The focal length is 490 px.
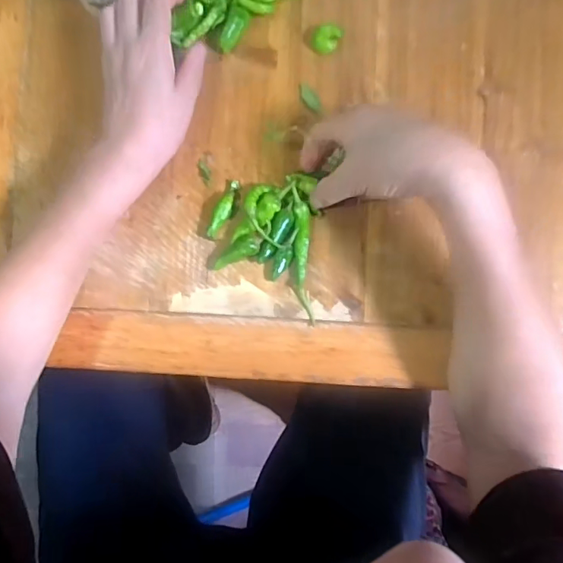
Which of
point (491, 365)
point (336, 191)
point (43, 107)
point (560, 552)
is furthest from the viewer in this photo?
point (43, 107)

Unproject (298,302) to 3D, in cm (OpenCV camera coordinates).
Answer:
(1.3, 2.2, 43.6)

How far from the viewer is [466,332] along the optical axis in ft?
1.237

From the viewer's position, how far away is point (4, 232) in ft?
1.453

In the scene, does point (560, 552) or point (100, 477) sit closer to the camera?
point (560, 552)

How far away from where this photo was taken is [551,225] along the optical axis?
453 mm

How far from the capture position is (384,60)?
1.594 feet

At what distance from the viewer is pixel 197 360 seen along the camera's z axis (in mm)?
419

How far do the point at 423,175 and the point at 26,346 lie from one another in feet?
0.977

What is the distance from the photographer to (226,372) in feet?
1.373

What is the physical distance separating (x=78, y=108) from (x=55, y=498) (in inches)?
15.42

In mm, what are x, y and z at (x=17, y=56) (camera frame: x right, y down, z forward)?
(-249, -205, 475)

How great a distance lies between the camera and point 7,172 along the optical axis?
0.452 meters

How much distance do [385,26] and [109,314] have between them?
355mm

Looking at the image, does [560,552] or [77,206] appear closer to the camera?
[560,552]

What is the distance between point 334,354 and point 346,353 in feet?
0.034

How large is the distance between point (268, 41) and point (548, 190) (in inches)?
10.87

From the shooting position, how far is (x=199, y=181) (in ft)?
1.496

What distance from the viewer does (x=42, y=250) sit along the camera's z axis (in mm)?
352

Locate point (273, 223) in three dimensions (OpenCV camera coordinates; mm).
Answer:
(-10, -46, 436)

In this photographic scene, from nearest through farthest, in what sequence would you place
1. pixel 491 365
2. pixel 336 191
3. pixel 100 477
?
pixel 491 365 < pixel 336 191 < pixel 100 477

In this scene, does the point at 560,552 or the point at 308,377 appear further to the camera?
the point at 308,377

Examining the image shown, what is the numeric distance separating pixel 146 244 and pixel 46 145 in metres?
0.134
